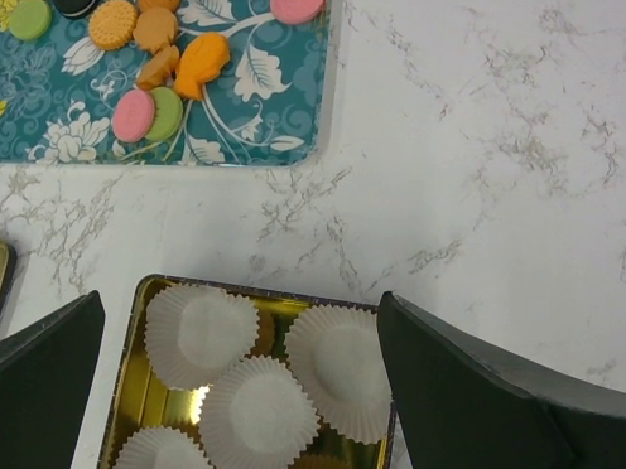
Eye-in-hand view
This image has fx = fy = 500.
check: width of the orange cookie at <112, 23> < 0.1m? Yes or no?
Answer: yes
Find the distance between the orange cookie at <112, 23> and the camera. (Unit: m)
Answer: 0.435m
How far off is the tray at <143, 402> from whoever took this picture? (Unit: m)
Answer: 0.334m
